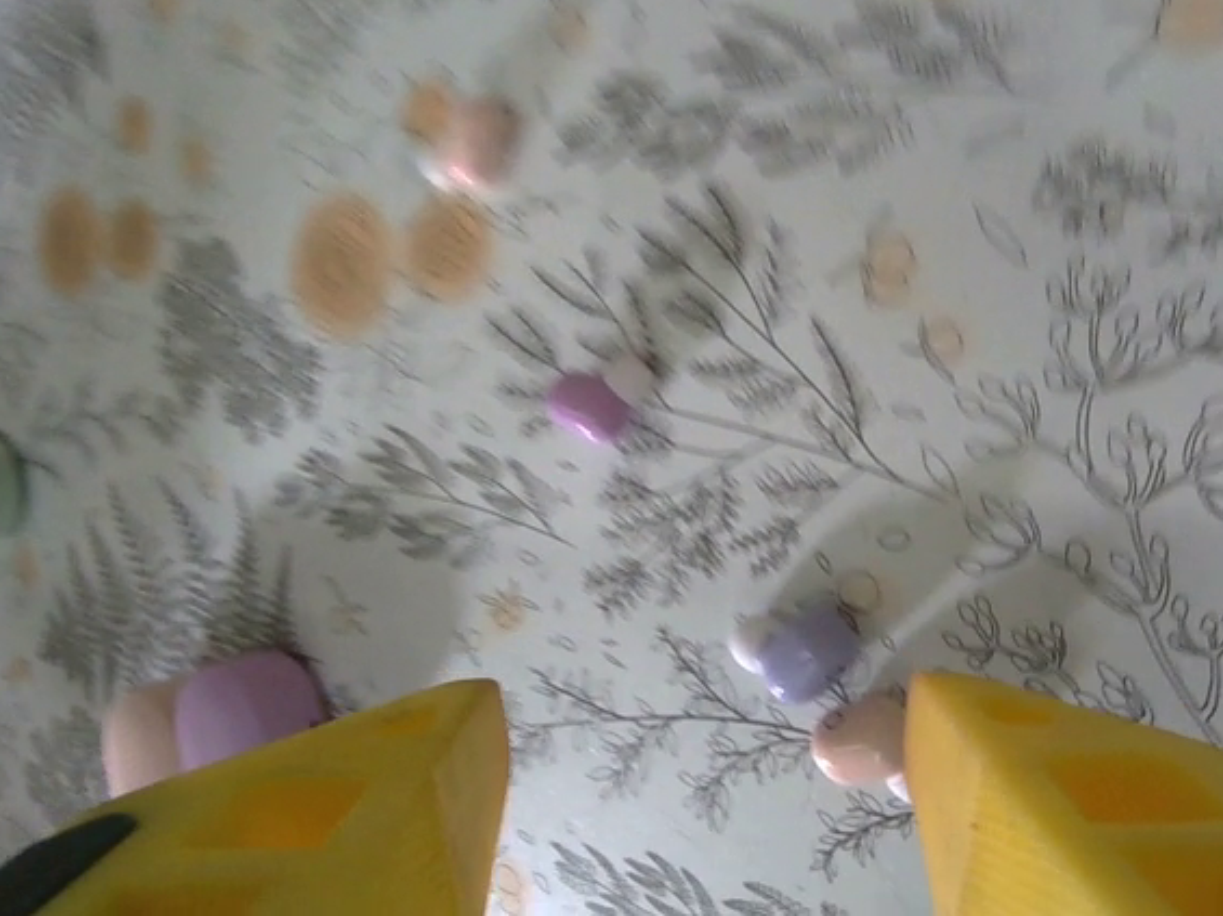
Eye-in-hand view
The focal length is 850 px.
1. If a cloth were dragged sideways across the view toward the left, which would be the final one it met, the loose lilac earbud at <810, 648> or the pink earbud at <585, 408>?
The pink earbud
2. To push the loose lilac earbud at <810, 648> closer to the pink earbud at <585, 408>, which way in the camera image should the gripper shove it, right or left?
Left
